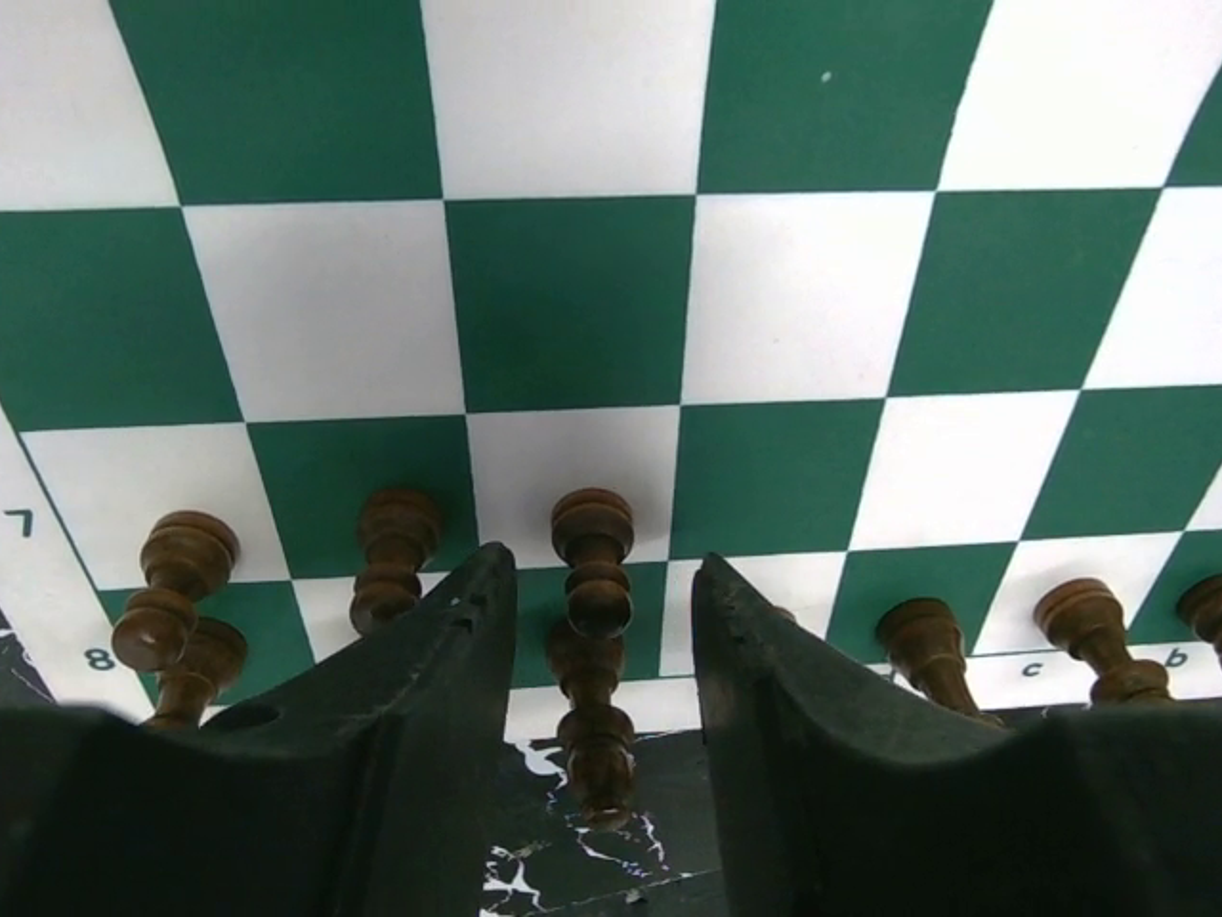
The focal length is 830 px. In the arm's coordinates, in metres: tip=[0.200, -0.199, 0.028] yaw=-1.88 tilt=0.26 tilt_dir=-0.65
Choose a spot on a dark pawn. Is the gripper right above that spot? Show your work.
Dark pawn: pixel (592, 545)
Spot straight below the gripper: (600, 564)
Offset right in the image ≈ -0.001 m
Offset up in the image ≈ 0.004 m
Image right, in the arm's axes = (cos(yaw), sin(yaw)) = (cos(-1.88), sin(-1.88)) = (-0.304, -0.953)
Image up, in the arm's axes = (-sin(yaw), cos(yaw)) = (0.953, -0.304)
Move = offset right × image right + offset up × image up = -0.001 × (-0.304, -0.953) + 0.004 × (0.953, -0.304) = (0.004, 0.000) m
New position = tip + move = (0.200, -0.199) + (0.004, 0.000) = (0.204, -0.199) m
Distance to move = √(0.004² + 0.000²) = 0.004 m
Lined up (within 0.02 m)? 0.004 < 0.02, so yes
